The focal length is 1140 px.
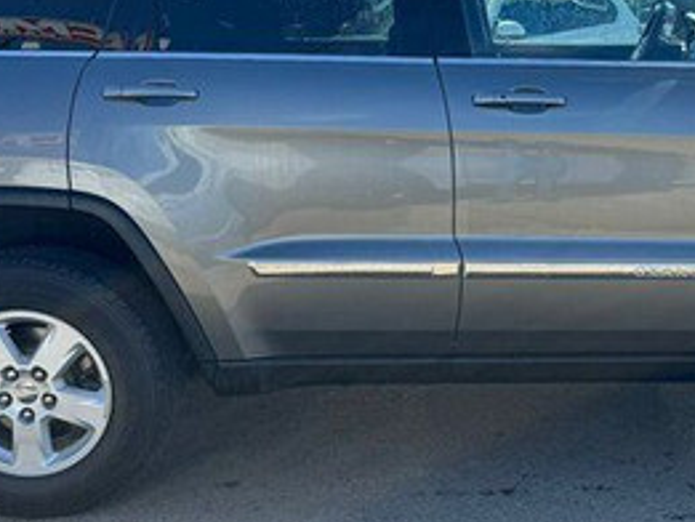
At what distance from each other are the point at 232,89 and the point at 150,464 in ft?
4.15

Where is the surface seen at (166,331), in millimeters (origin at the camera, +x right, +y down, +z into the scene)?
(-554, 218, 3702)

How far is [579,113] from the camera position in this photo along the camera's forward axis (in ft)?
10.7

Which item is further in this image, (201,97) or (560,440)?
(560,440)

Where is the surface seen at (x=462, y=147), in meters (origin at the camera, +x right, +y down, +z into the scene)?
(0.34, -0.33, 3.33)

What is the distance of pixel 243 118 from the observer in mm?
3400

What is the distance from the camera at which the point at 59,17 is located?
3.62 m

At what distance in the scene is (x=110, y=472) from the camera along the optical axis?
3707mm

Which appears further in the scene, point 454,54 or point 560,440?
point 560,440

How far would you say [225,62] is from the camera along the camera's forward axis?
11.4 feet

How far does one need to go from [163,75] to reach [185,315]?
0.72 meters

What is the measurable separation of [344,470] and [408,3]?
5.25ft

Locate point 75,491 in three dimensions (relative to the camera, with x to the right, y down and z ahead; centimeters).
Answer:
(-83, 71, 373)

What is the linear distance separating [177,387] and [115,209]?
608mm

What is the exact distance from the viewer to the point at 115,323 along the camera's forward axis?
3.60m

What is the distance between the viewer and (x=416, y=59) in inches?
134

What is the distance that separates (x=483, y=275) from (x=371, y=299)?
13.5 inches

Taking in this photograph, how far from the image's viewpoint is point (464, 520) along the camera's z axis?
356 cm

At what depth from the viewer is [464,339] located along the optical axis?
3.50 meters

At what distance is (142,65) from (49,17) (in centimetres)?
36
